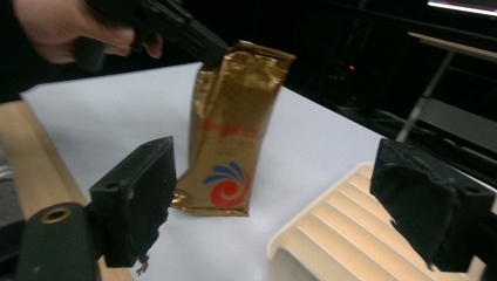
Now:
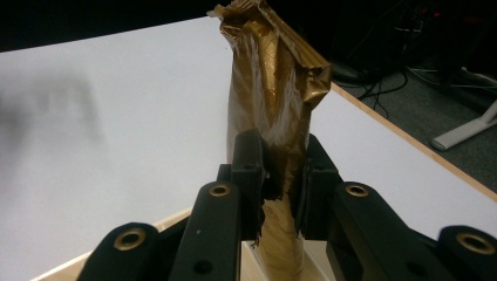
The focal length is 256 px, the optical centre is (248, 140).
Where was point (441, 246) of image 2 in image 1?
on the gripper
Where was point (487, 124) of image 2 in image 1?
hidden
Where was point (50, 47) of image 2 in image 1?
[88, 82]
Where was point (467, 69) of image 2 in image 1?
[377, 108]
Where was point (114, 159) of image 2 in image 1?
hidden
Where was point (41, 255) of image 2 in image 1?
[221, 238]
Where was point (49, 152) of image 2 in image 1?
hidden
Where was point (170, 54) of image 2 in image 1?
hidden
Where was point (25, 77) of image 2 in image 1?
[85, 108]
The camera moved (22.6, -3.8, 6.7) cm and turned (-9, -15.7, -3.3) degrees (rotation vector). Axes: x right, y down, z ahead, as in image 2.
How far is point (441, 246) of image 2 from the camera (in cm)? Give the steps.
Same point in image 1: it moves with the camera, so can't triangulate
Depth: about 5.8 cm
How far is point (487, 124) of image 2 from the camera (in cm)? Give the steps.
Same point in image 1: hidden, so can't triangulate
Depth: about 130.8 cm
